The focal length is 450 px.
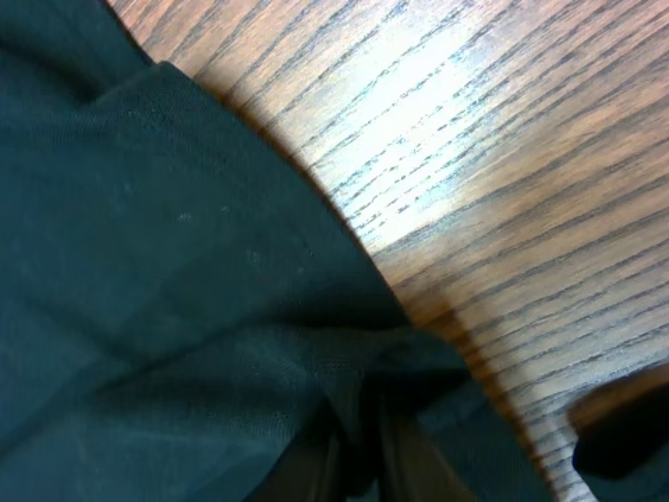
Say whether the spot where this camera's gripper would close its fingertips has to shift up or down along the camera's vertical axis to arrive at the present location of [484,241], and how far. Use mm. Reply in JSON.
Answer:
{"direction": "up", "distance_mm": 37}

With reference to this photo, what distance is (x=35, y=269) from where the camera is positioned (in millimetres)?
192

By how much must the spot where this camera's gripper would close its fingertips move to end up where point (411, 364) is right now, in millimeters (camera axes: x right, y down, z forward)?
(20, 2, 49)

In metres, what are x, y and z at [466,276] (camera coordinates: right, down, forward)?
(0.042, 0.008, 0.140)

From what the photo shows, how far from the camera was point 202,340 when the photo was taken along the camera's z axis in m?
0.177

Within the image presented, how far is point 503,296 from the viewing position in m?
0.138

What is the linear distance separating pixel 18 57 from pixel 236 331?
0.396 feet

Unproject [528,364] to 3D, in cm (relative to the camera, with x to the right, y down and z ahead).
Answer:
(6.2, 3.6, 14.0)

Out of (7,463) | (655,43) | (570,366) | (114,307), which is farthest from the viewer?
(7,463)

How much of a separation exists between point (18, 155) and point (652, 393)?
0.762 ft

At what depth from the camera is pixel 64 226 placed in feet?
0.593

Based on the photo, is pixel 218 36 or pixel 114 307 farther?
pixel 114 307

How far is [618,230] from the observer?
0.409ft

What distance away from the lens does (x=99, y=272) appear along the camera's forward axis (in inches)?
7.17

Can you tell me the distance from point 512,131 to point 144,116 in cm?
11.8

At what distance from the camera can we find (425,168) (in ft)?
0.452

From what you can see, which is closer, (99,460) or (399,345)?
(399,345)

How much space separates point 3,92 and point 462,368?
7.08 inches

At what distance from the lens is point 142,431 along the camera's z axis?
187mm

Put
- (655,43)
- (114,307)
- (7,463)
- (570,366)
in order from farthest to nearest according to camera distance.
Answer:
(7,463) → (114,307) → (570,366) → (655,43)

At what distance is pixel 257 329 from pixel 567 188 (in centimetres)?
11.4

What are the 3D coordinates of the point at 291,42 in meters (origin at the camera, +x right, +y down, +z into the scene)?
(-0.013, -0.066, 0.142)

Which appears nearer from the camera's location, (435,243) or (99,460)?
(435,243)

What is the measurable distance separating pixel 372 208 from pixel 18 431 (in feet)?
0.659

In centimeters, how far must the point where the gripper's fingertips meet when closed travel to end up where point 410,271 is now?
6.1

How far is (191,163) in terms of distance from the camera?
155mm

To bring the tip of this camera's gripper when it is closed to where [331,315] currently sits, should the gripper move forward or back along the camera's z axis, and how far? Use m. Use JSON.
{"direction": "forward", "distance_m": 0.062}
